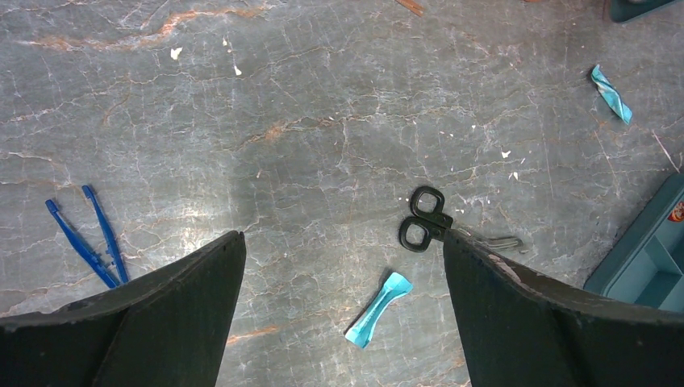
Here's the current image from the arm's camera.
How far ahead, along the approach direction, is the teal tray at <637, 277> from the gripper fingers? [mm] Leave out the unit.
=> 100
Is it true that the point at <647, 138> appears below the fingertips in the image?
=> no
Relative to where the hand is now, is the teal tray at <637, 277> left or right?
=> right
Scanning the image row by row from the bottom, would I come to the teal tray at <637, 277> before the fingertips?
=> yes
